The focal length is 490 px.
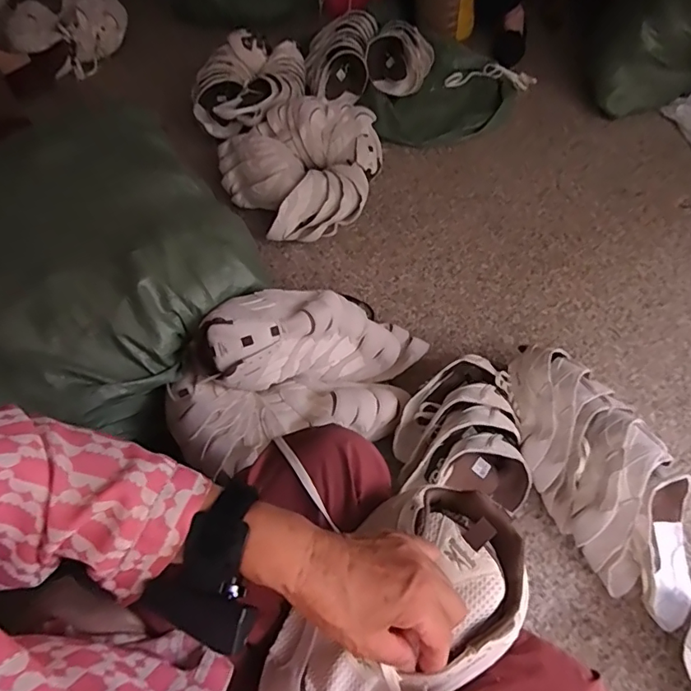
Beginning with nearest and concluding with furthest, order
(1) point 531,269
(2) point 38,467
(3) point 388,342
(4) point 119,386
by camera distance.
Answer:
(2) point 38,467
(4) point 119,386
(3) point 388,342
(1) point 531,269

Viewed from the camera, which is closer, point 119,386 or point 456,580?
point 456,580

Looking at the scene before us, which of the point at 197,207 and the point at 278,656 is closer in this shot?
the point at 278,656

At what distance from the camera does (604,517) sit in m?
0.71

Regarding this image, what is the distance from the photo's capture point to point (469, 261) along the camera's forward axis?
114.4cm

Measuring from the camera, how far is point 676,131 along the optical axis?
1.39 metres

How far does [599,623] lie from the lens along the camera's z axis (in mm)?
736

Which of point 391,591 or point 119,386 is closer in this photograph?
point 391,591

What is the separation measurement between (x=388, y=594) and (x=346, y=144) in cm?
110.3

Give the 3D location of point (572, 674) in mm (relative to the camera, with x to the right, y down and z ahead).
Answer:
(173, 251, 374)

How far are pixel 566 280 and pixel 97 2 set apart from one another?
153.4 cm

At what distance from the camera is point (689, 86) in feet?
4.60

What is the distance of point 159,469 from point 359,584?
0.15m

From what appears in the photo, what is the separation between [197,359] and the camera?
815mm

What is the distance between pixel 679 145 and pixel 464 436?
1.15m

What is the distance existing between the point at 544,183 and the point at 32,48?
144.3cm

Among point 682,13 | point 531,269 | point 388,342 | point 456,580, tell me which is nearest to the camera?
point 456,580

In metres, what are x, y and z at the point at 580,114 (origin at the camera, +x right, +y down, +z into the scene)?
(0.687, -0.675, 1.435)

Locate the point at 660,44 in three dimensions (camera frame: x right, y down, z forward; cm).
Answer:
(80.4, -76.8, 125.4)

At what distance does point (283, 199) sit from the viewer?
1.11 meters

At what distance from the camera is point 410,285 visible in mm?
1109

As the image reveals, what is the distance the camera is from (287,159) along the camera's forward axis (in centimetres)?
118.0

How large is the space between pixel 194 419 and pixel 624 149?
1346 millimetres
